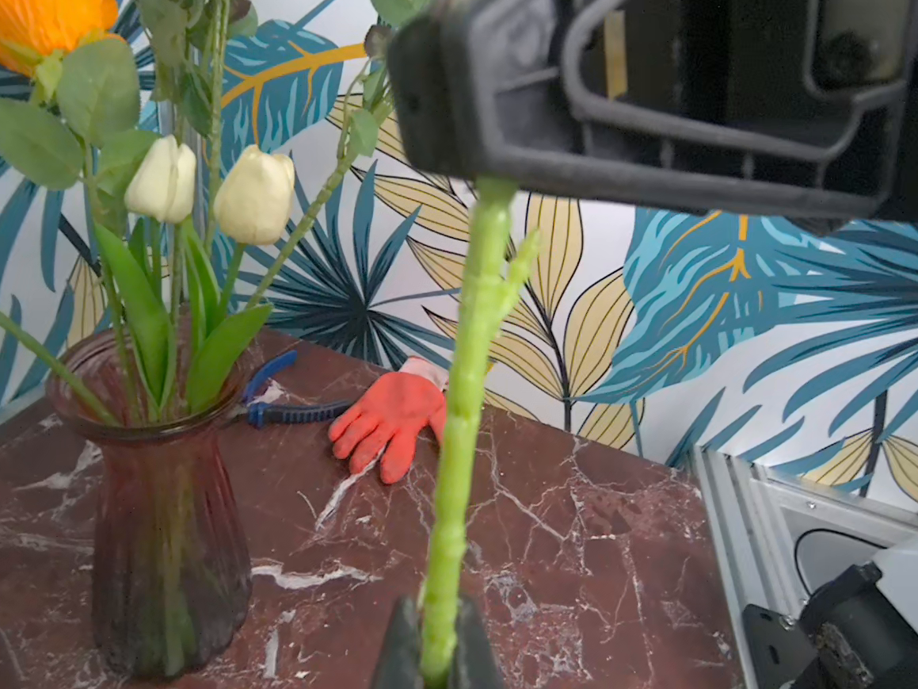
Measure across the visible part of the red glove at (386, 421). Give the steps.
Physical span ≈ 8.7 cm
Edges: (362, 396), (414, 449)
Span in the image = √((414 − 362)² + (449 − 396)²) = 74 px
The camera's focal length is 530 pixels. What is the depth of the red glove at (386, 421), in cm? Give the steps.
Distance from the camera = focal length × physical span / span in the image = 530 × 8.7 / 74 = 62.3 cm
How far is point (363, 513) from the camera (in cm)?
51.4
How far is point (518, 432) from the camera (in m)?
0.655
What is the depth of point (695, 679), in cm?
44.0
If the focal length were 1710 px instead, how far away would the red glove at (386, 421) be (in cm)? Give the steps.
Distance from the camera = focal length × physical span / span in the image = 1710 × 8.7 / 74 = 201.0 cm
